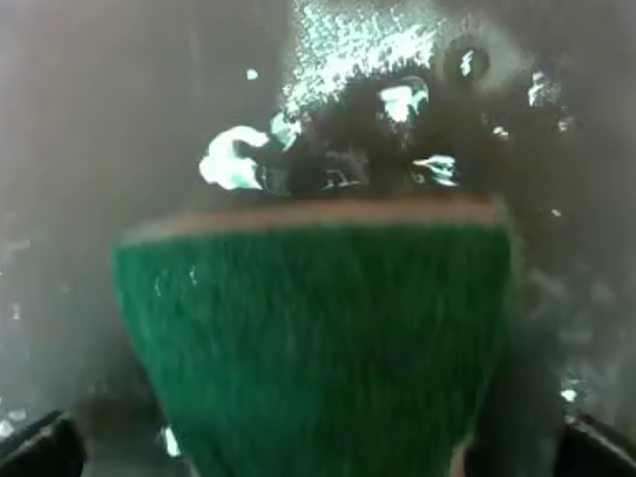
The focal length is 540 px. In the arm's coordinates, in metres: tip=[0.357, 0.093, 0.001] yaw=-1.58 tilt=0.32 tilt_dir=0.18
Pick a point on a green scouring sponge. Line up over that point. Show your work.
Green scouring sponge: pixel (314, 364)
Going straight down, the gripper lands at: (316, 441)
Error right in the image ≈ 0.000 m
Error up in the image ≈ 0.016 m
Image right, in the arm's axes = (cos(yaw), sin(yaw)) = (cos(-1.58), sin(-1.58)) = (-0.009, -1.000)
Image up, in the arm's axes = (-sin(yaw), cos(yaw)) = (1.000, -0.009)
Move = error right × image right + error up × image up = 0.000 × (-0.009, -1.000) + 0.016 × (1.000, -0.009) = (0.016, 0.000) m
Target = tip + move = (0.357, 0.093) + (0.016, 0.000) = (0.373, 0.093) m
Distance to move = √(0.016² + 0.000²) = 0.016 m
Lined up before moving (within 0.02 m)? 0.016 < 0.02, so yes
